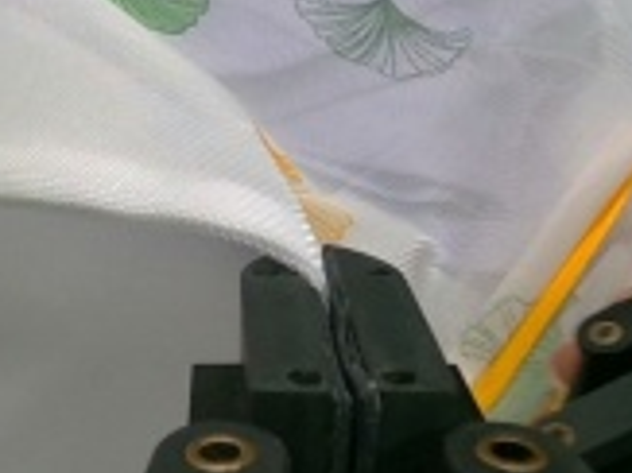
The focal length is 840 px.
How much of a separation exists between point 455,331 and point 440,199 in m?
0.05

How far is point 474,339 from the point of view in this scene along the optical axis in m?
0.22

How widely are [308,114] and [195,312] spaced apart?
0.302 ft

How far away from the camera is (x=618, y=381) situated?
0.14 m

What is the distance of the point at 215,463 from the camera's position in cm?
6.9

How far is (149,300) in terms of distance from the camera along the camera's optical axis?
209mm

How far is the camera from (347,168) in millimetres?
260

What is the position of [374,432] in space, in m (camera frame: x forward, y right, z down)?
(0.078, 0.005, 0.018)

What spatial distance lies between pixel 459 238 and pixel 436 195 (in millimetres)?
18

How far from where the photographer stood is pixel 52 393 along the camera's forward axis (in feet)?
0.61

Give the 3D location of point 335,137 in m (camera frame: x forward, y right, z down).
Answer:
(0.269, 0.005, -0.031)

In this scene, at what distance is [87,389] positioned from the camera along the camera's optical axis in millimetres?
189

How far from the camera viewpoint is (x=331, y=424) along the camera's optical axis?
0.08 metres

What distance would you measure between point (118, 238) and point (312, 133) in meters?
0.08

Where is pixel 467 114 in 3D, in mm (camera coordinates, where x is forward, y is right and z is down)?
(284, 48, -40)

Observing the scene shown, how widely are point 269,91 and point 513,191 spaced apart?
0.08 metres

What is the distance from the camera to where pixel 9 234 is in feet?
0.70
